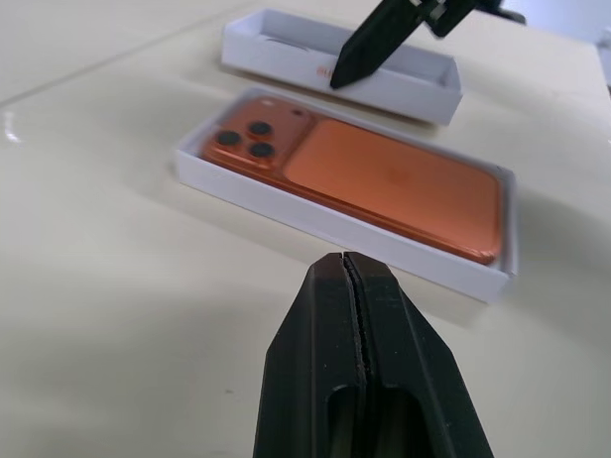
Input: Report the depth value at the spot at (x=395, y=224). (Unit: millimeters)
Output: 189 mm
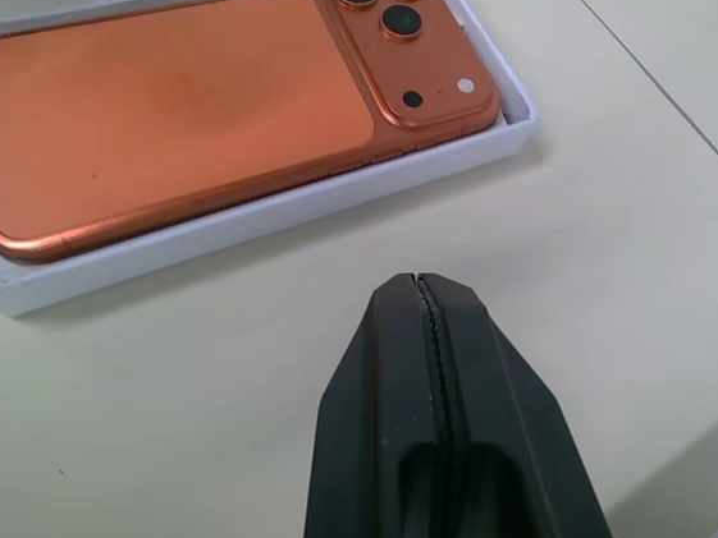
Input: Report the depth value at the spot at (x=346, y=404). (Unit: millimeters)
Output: 66 mm
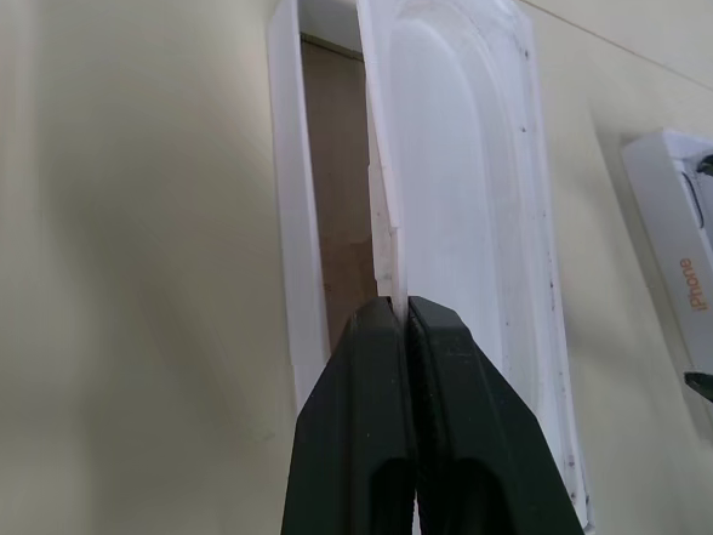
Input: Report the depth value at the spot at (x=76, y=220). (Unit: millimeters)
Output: 120 mm
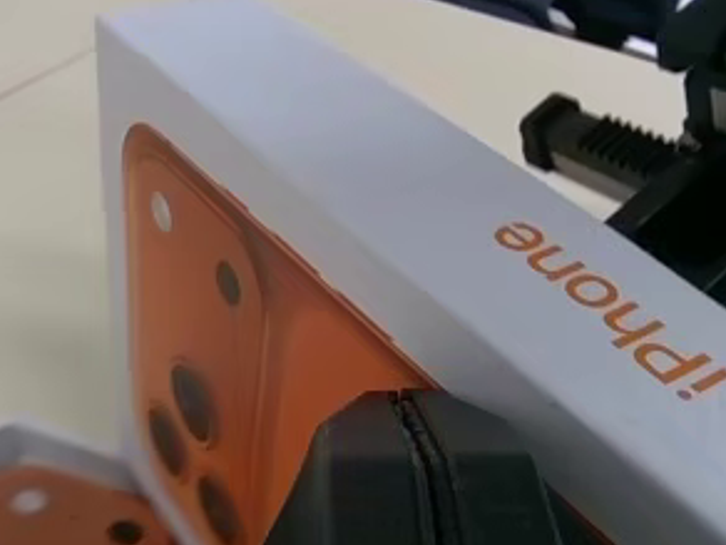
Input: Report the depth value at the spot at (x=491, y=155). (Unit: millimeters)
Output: 122 mm
